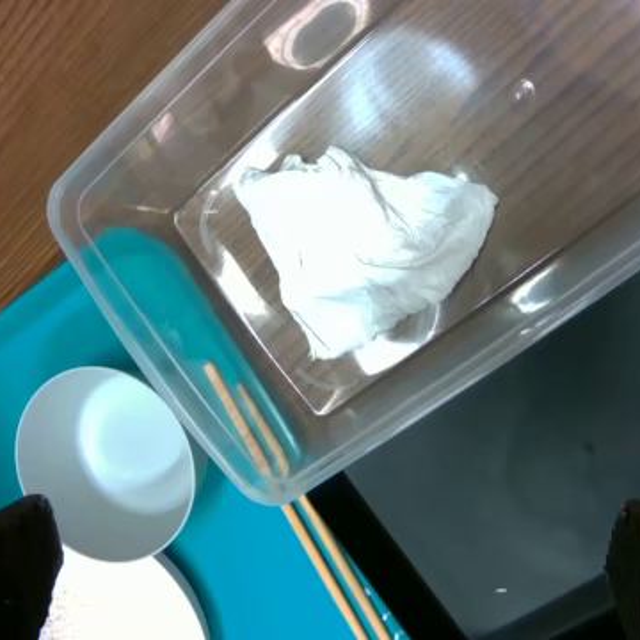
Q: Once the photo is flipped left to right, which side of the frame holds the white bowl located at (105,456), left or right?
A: right
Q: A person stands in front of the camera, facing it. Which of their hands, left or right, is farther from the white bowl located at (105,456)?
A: left
